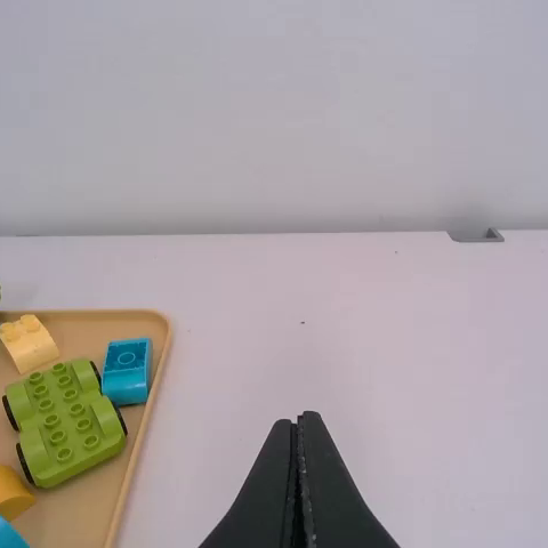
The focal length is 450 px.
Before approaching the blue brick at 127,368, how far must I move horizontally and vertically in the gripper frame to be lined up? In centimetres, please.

To line the gripper up with the blue brick at 127,368 in its own frame, it should move 13 cm to the left and 13 cm down.

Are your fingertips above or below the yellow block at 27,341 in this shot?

In the shot, the fingertips are below the yellow block at 27,341.

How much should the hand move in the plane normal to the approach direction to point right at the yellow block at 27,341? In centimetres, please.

It's 22 cm to the left and 13 cm down in the gripper's frame.

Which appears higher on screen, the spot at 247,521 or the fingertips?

The fingertips are higher in the frame.

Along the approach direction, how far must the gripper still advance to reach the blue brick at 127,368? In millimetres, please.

200 mm forward.

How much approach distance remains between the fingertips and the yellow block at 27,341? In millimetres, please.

230 mm.

